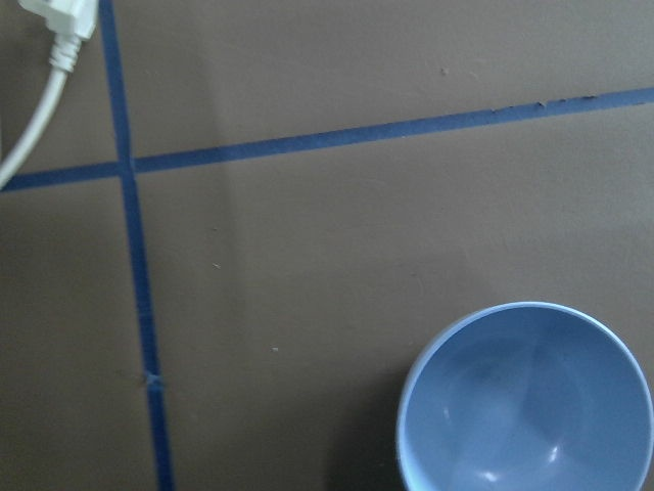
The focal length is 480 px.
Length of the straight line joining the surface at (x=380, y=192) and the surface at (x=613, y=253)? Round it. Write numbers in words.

Six inches

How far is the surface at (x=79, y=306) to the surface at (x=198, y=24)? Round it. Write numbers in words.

Seven inches

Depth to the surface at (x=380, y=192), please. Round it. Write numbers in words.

Twelve inches

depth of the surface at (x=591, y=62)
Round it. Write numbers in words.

Twelve inches

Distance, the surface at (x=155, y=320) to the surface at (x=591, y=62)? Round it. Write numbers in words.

Twelve inches

